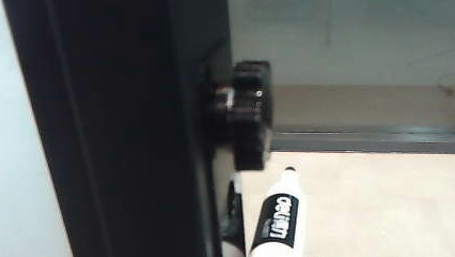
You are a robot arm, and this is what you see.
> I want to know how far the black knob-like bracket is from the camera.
approx. 9.0 centimetres
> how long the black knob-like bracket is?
approx. 2.1 centimetres
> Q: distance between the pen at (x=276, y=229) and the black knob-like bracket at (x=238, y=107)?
approx. 5.6 centimetres
